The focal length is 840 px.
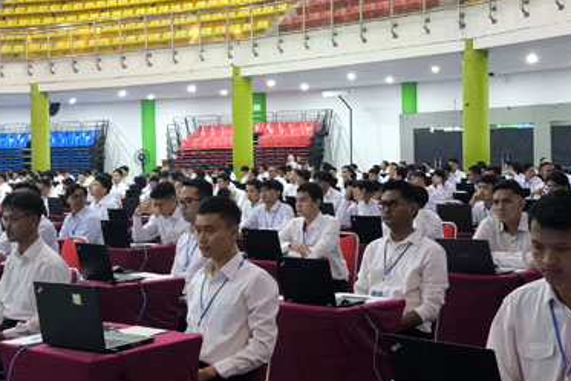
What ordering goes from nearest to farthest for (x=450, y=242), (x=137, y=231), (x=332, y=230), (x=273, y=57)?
(x=450, y=242)
(x=332, y=230)
(x=137, y=231)
(x=273, y=57)

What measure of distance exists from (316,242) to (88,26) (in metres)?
15.8

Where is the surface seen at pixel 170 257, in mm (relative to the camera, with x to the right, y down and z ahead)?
(-1168, 686, 8498)

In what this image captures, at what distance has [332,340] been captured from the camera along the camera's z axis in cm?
428

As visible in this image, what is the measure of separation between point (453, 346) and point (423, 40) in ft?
48.5

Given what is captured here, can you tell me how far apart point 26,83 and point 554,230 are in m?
20.9

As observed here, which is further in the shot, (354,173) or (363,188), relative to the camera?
(354,173)

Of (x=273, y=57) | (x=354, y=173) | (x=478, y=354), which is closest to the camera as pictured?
(x=478, y=354)

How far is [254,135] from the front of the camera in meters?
24.6

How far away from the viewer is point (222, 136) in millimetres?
24510

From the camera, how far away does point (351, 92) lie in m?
24.7

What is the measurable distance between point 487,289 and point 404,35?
11.4 m

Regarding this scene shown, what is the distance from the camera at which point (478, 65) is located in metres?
15.7

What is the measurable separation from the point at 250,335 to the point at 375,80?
19.5 metres

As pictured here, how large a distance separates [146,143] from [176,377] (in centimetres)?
2401

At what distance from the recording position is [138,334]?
11.6ft

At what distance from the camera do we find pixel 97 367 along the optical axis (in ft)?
10.4

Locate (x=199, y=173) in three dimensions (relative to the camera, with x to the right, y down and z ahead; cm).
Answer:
(-137, -27, 1338)

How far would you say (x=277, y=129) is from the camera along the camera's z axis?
968 inches

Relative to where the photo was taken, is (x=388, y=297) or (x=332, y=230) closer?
(x=388, y=297)

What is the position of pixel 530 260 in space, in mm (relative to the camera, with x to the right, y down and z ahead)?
(1814, 523, 6197)

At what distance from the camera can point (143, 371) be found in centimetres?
330

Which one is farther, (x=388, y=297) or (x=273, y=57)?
(x=273, y=57)
